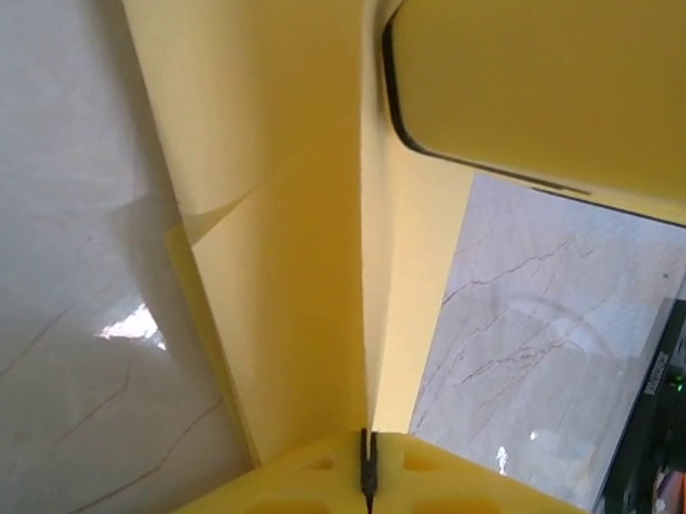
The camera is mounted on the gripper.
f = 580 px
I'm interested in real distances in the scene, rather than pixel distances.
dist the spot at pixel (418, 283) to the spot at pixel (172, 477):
5.9 cm.
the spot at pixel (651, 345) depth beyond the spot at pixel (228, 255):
29.1 cm.
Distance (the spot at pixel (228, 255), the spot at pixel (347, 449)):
3.3 cm.
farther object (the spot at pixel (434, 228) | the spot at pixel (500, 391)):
The spot at pixel (500, 391).
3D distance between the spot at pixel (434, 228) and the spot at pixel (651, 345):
31.1 cm.
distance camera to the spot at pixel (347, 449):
8.3 cm.
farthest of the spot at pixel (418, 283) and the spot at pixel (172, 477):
The spot at pixel (418, 283).
